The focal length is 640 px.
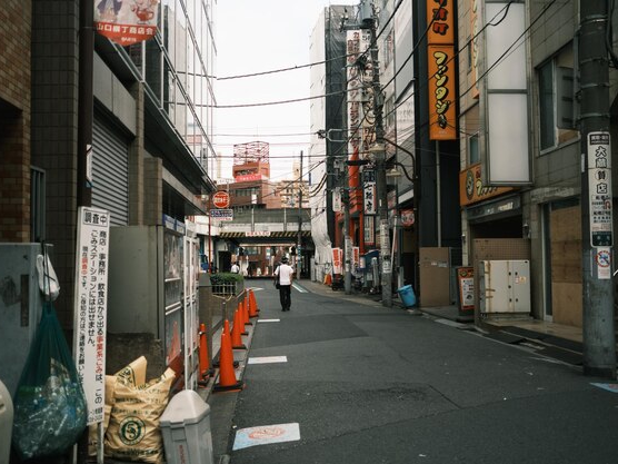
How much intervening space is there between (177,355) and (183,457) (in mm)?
2788

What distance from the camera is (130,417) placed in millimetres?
5441

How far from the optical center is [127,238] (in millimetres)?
6853

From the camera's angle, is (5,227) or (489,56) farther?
(489,56)

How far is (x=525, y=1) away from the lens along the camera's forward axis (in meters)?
19.2

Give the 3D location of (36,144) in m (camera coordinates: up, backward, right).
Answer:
(1.06, -7.65, -3.31)

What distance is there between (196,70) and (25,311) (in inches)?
720

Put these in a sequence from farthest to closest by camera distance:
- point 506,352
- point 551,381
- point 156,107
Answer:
point 156,107 → point 506,352 → point 551,381

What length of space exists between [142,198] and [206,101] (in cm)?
1252

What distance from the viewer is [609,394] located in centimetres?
824

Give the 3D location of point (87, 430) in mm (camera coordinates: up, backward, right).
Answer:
(-1631, -5214, -1828)

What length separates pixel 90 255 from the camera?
530 centimetres

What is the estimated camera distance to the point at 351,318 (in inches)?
778

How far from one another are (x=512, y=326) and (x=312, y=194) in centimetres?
5049

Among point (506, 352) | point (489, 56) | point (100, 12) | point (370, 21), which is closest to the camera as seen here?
point (100, 12)

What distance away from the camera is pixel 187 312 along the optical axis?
25.6 ft

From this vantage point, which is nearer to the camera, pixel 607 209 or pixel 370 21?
pixel 607 209

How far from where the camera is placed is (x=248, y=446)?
641 cm

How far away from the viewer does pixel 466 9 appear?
78.9ft

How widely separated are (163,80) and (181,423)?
12970mm

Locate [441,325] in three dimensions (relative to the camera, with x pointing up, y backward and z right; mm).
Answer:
(-2653, -18124, 3771)

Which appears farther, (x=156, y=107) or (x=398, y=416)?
(x=156, y=107)

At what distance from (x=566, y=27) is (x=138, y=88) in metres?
10.9
